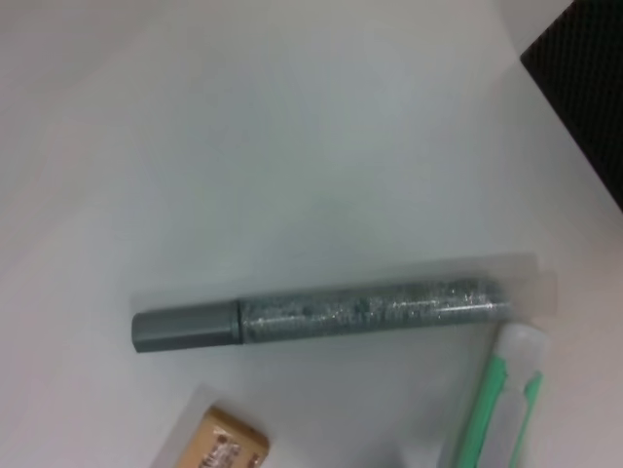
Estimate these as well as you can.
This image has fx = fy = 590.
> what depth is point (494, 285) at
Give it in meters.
0.186 metres
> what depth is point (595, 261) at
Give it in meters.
0.191 metres
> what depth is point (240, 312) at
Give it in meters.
0.180 metres
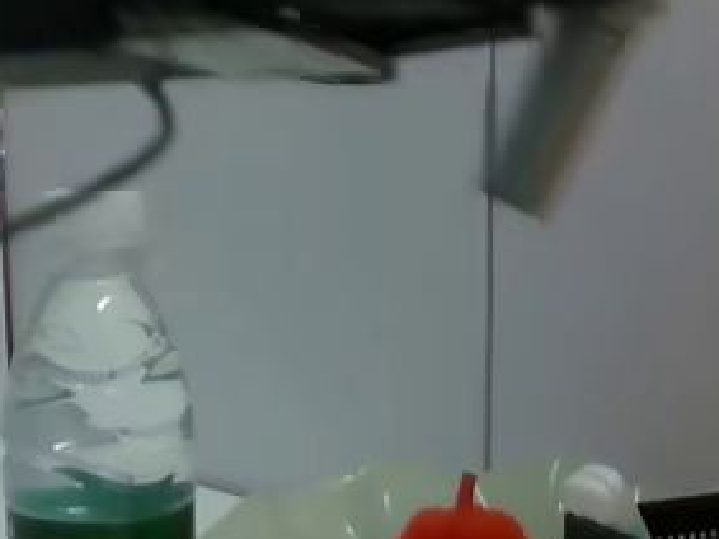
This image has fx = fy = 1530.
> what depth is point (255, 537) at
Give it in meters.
0.552 metres
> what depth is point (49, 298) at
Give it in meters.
0.463 metres
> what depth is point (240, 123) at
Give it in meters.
0.795 metres
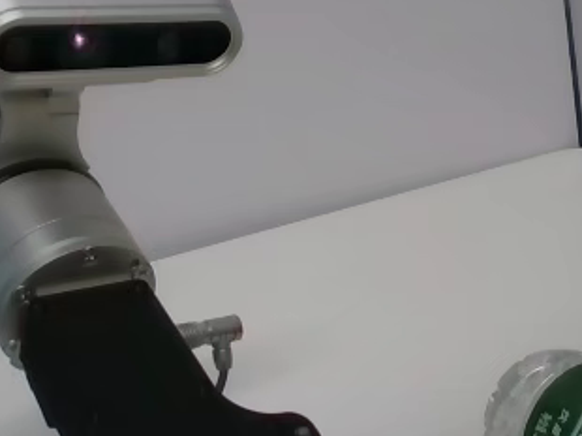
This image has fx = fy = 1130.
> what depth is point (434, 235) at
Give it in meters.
0.773 metres
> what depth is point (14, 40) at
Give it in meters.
0.352 metres
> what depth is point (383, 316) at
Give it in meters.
0.660 metres
